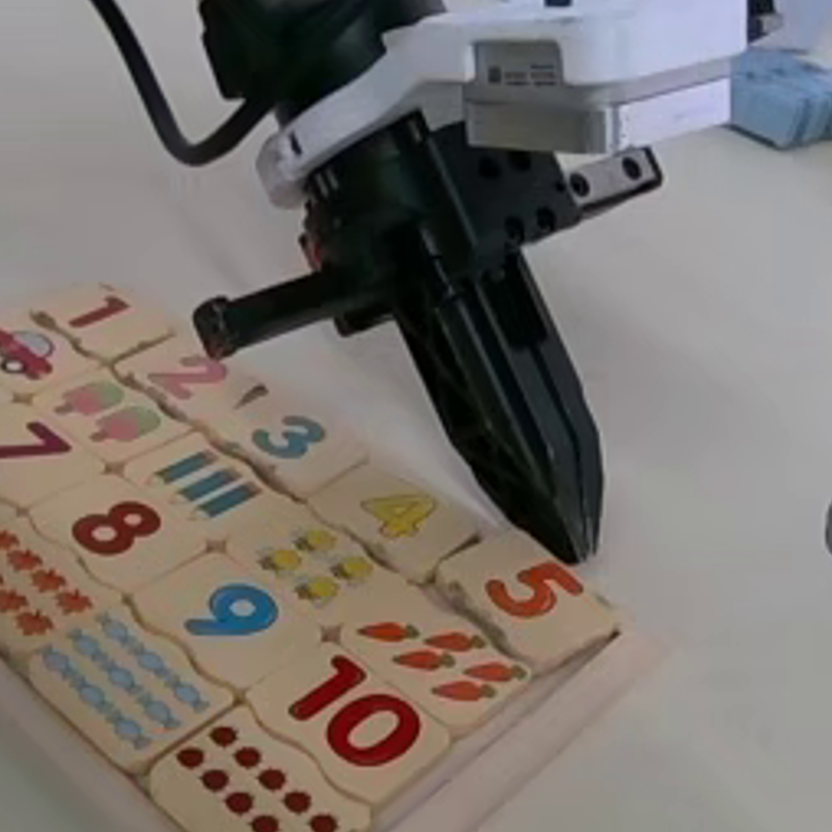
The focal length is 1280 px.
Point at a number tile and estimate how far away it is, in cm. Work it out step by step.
Pixel: (525, 597)
Edges: (472, 548), (582, 651)
Size in pixels = √((582 - 472)² + (651 - 548)²) = 151 px
Real size ≈ 3.6 cm
Distance = focal length × real size / size in pixels = 1280 × 3.6 / 151 = 30.5 cm
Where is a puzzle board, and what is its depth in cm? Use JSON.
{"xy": [273, 653], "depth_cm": 26.9}
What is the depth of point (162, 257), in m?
0.405
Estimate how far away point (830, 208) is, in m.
0.509
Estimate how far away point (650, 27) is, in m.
0.231
